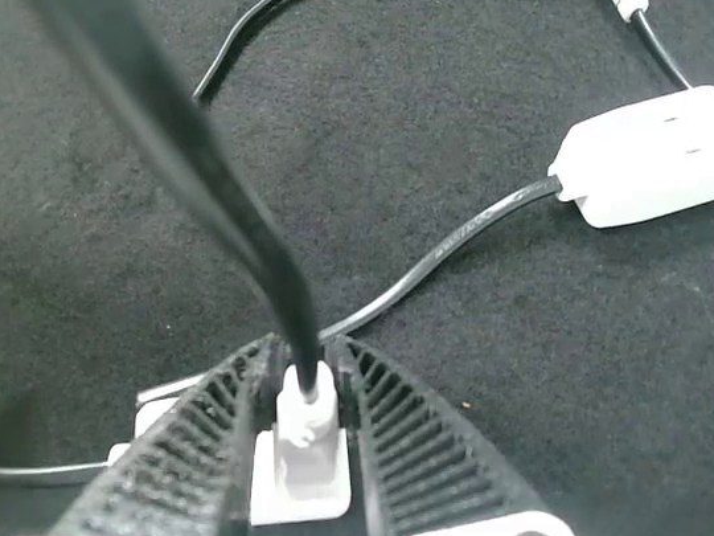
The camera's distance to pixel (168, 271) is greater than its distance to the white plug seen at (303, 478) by 50 mm.
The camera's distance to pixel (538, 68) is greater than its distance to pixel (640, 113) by 32 mm.
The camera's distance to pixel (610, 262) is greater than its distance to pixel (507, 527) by 93 mm.
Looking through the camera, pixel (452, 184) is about 187 mm away.
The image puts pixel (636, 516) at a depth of 144 mm.
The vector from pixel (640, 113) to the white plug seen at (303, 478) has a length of 136 mm.
